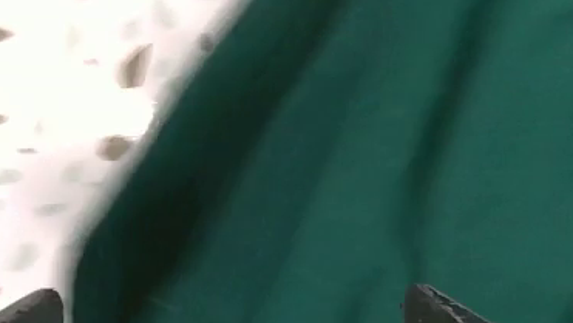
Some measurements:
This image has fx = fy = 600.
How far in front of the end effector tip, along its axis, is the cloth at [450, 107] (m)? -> 0.194
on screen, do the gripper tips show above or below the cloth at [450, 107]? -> below
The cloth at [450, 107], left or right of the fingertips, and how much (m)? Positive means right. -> 0.118
